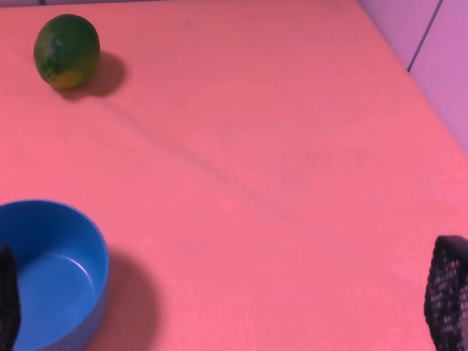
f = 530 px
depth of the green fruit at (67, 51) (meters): 0.512
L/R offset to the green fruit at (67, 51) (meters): left by 0.124
